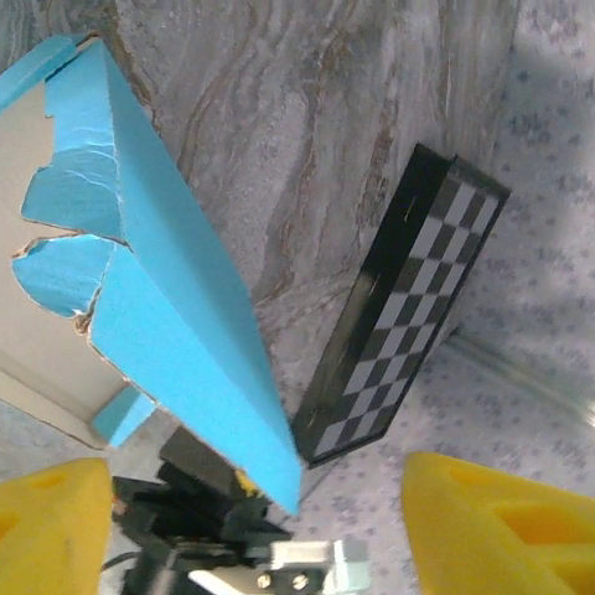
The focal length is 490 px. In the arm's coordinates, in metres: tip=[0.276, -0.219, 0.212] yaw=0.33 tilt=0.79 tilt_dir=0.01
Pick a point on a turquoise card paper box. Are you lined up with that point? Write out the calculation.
Turquoise card paper box: at (123, 260)
Spot straight below the gripper: (118, 351)
Offset right in the picture ≈ 0.012 m
Offset up in the picture ≈ 0.016 m
Picture right, in the arm's axes = (cos(yaw), sin(yaw)) = (cos(0.33), sin(0.33)) = (0.946, 0.324)
Picture up, in the arm's axes = (-sin(yaw), cos(yaw)) = (-0.324, 0.946)
Move = offset right * picture right + offset up * picture up = 0.012 * (0.946, 0.324) + 0.016 * (-0.324, 0.946) = (0.006, 0.019) m
Target = tip + move = (0.276, -0.219) + (0.006, 0.019) = (0.282, -0.200) m
Distance to move = sqrt(0.006^2 + 0.019^2) = 0.01992 m
Lined up (within 0.02 m)? 0.01992 < 0.02, so yes
